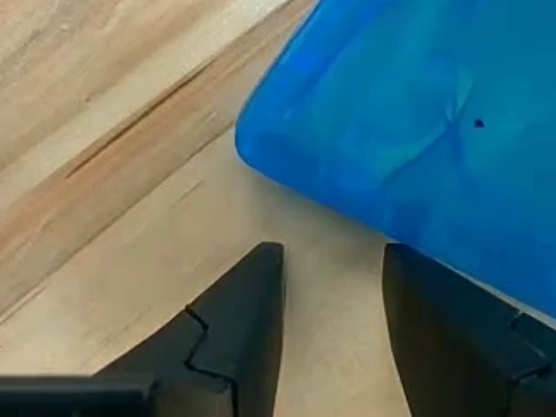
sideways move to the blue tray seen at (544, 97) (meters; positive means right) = +0.037
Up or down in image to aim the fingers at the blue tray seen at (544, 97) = up
